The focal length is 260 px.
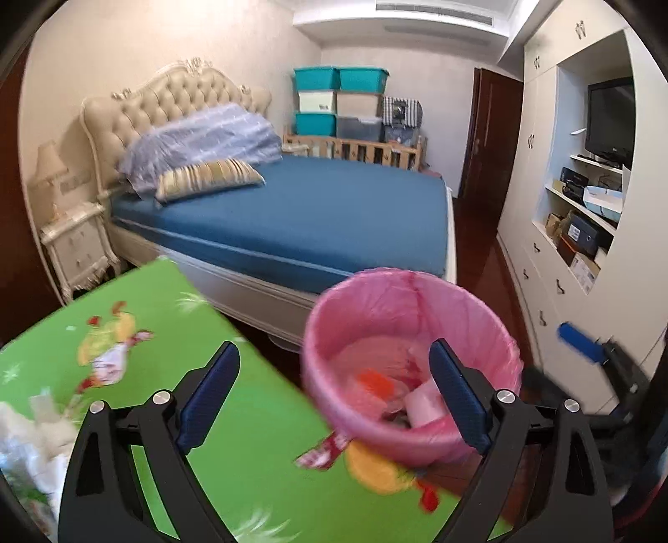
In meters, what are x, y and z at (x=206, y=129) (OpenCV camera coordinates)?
(-0.863, -0.977, 1.358)

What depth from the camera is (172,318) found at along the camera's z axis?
0.892 ft

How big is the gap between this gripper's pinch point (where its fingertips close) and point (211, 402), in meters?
0.07

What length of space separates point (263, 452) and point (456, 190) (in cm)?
399.7

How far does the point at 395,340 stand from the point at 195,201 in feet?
3.49

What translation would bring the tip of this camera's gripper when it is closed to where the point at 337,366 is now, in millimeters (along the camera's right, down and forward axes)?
(3, 97, 230)

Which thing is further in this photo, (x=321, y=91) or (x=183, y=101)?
(x=321, y=91)

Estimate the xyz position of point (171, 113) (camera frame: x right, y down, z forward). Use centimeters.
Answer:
(-127.5, -126.5, 140.5)

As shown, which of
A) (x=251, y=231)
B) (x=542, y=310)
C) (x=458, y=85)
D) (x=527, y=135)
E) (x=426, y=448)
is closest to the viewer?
(x=426, y=448)

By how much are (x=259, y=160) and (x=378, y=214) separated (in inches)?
48.64

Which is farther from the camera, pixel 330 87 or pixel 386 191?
pixel 330 87

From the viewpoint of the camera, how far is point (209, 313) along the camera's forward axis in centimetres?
28.7

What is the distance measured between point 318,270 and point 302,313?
18.5 cm

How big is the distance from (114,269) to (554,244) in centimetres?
272.5

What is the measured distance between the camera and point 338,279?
727mm

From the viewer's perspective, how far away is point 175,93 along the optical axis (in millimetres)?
1349

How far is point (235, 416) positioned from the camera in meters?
0.18

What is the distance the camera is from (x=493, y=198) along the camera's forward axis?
3036 mm

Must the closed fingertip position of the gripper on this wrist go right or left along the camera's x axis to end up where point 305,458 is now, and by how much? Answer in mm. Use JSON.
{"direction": "left", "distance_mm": 23}

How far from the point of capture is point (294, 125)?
10.111ft

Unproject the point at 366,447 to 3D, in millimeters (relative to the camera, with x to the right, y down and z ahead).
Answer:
(24, 136, 171)

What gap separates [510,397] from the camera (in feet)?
0.20

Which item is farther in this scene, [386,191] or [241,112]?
[241,112]

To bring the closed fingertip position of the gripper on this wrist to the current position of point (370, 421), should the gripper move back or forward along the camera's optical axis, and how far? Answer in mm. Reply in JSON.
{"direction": "forward", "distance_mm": 42}

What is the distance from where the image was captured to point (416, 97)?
2931mm

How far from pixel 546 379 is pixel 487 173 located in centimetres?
372.7

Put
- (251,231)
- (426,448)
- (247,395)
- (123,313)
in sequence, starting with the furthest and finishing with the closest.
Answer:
(251,231) > (123,313) > (247,395) > (426,448)
